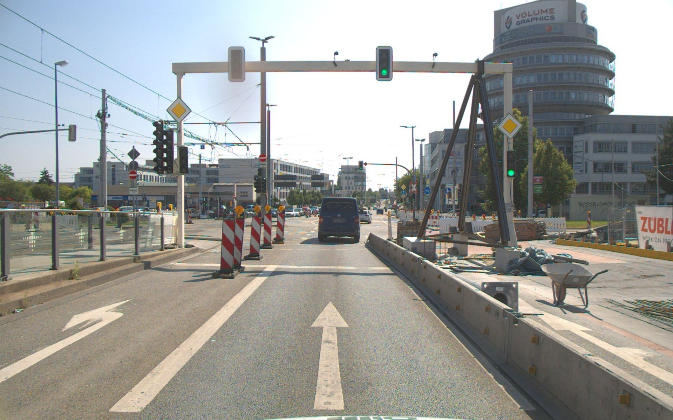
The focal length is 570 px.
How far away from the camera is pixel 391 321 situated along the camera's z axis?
25.1 ft

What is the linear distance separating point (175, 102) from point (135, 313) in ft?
37.4

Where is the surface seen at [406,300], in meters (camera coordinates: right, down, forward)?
(1.08, 1.50, 9.45)

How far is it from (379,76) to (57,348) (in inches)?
541

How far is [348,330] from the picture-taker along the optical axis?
23.4ft

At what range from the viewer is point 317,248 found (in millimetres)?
20830

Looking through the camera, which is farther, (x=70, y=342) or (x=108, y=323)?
(x=108, y=323)

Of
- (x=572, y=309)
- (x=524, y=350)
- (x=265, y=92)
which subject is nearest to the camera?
(x=524, y=350)

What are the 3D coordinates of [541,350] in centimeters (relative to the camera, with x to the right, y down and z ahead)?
(167, 115, 474)

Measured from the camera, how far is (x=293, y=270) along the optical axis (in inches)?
535

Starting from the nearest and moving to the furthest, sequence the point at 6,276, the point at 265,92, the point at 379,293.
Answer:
1. the point at 6,276
2. the point at 379,293
3. the point at 265,92

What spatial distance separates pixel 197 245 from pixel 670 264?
49.1 ft

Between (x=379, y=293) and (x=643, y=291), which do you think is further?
(x=643, y=291)

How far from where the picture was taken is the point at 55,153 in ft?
144

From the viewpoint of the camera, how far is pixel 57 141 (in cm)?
4428

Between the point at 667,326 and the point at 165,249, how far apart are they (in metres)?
13.4

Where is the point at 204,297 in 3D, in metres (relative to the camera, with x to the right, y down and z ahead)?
(-2.30, 1.45, 9.46)

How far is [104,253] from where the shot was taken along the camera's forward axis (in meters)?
14.6

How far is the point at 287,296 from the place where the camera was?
9.73m

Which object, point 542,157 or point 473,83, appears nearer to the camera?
point 473,83

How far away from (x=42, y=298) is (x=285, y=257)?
8.91 m

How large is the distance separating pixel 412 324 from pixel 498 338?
5.83 feet

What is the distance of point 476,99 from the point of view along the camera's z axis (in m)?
18.8
